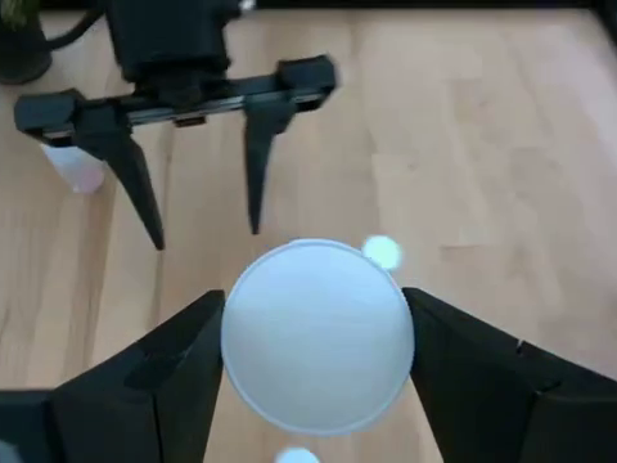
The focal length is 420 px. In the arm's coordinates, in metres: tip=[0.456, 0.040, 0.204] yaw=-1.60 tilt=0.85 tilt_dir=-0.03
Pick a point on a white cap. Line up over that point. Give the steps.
White cap: pixel (318, 332)
Spot straight below the gripper: (310, 304)
Error right in the image ≈ 0.000 m
Error up in the image ≈ -0.010 m
Image right, in the arm's axes = (cos(yaw), sin(yaw)) = (cos(-1.60), sin(-1.60)) = (-0.029, -1.000)
Image up, in the arm's axes = (-sin(yaw), cos(yaw)) = (1.000, -0.029)
Move = error right · image right + error up · image up = 0.000 · (-0.029, -1.000) + (-0.010) · (1.000, -0.029) = (-0.010, 0.000) m
Goal = tip + move = (0.456, 0.040) + (-0.010, 0.000) = (0.446, 0.040) m
Length of the move = √((-0.010)² + 0.000²) = 0.010 m
Already lined up (within 0.02 m)? 0.010 < 0.02, so yes
